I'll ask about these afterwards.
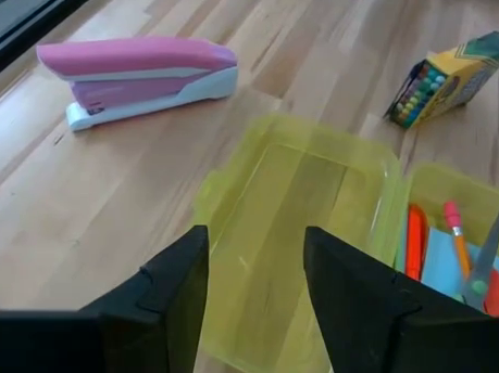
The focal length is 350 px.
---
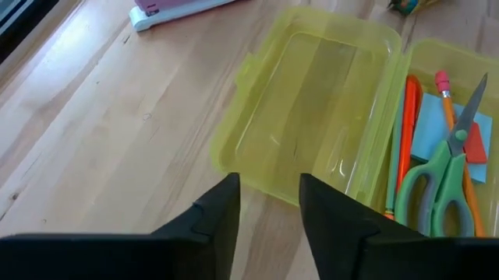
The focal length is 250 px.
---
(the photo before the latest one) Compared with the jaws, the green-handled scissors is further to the right in the image.
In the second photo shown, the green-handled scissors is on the right.
